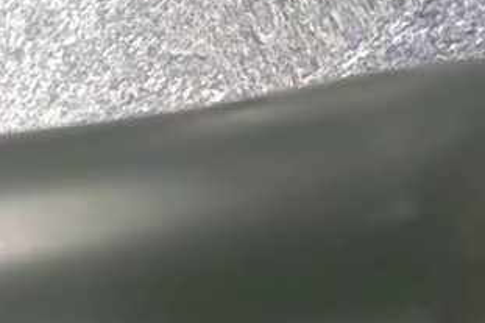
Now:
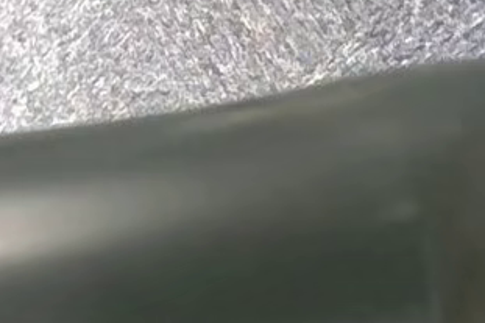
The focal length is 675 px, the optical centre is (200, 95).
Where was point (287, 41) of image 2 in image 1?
[332, 14]
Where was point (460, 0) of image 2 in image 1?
out of view
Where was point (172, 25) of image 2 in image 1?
out of view
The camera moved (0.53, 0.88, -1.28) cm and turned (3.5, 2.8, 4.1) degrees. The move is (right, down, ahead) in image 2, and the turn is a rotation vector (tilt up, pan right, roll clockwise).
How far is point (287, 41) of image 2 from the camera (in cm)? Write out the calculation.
Match in image 1: (332, 14)
Lens distortion: small
Without the rotation = (332, 14) rotated by (-3.5, -2.8, -4.1) degrees = (293, 48)
Disparity in y = 48 - 41 = 7 px, too small to triangulate
Depth by eye: about 77.3 cm
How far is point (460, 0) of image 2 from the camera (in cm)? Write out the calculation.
Match in image 1: out of view, so can't triangulate
Depth by eye: about 62.8 cm
